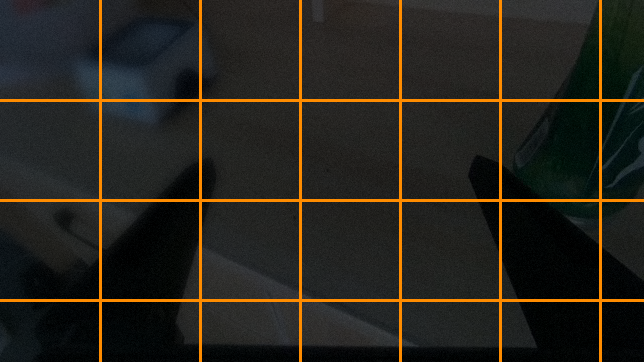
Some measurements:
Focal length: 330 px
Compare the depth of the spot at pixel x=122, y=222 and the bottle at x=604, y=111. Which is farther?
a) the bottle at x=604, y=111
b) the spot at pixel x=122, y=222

b

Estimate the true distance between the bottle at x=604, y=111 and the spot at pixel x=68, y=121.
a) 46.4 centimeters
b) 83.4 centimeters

a

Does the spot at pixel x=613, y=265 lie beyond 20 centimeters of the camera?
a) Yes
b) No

b

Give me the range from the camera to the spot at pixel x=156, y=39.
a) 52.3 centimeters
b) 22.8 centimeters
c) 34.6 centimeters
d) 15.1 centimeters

c

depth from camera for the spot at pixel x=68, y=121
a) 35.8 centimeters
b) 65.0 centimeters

a

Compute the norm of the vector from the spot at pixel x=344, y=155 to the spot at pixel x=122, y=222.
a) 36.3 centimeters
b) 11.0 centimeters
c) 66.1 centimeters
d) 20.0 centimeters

d

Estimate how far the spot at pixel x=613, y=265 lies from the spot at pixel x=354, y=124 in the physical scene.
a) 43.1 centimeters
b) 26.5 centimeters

b

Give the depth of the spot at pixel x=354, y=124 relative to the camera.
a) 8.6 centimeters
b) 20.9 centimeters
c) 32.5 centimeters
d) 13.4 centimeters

c

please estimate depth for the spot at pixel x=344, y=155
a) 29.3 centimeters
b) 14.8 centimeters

a

